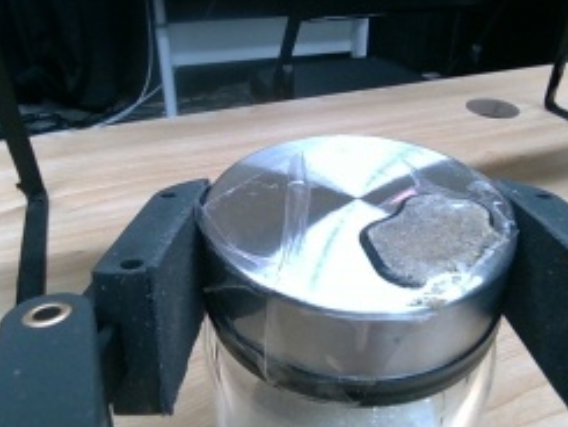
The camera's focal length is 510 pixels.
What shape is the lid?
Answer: The lid is round.
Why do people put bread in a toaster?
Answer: They do it to make the bread warm, brown and crisp.
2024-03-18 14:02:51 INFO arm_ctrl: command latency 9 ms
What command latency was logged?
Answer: The logged command latency was 9 ms.
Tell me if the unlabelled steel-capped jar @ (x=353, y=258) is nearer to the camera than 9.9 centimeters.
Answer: yes
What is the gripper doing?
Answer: Gripping a jar by its lid
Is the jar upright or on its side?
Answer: The jar is upright.
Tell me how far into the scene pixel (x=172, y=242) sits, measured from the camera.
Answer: ~7.6 centimeters
